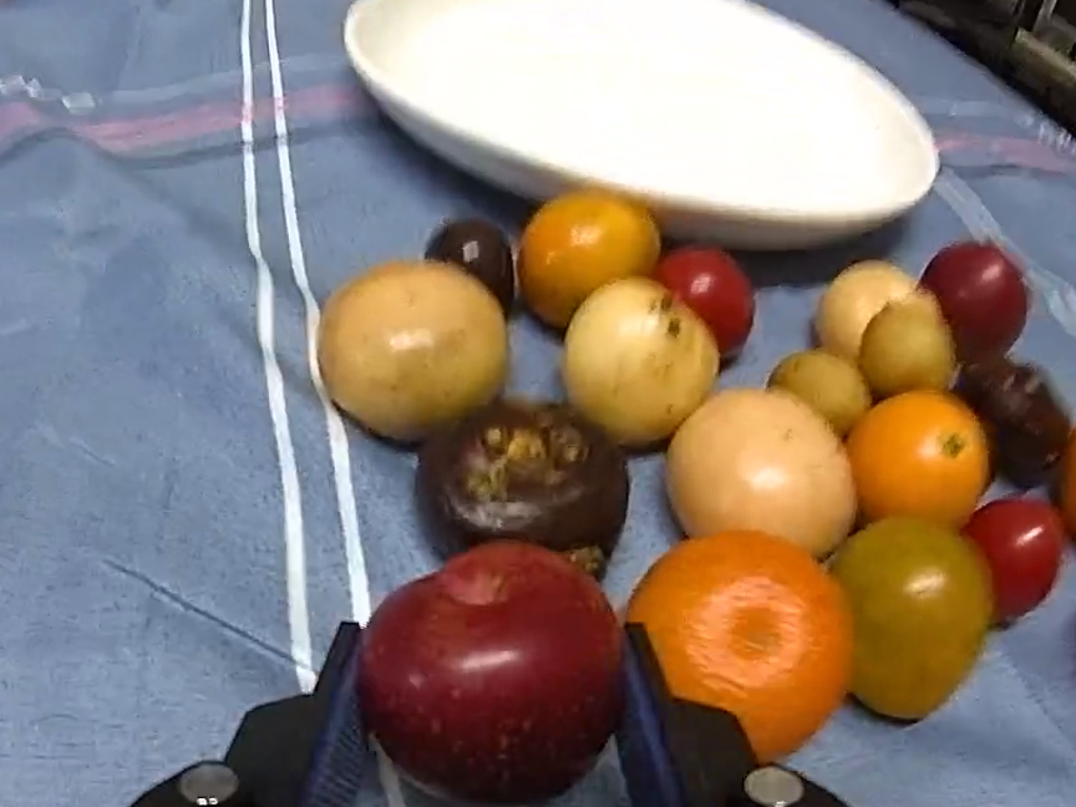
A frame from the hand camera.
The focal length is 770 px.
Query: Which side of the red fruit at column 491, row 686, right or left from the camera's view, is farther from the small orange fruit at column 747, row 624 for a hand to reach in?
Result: Left.
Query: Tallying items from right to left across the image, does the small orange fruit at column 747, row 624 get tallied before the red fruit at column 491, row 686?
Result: Yes.
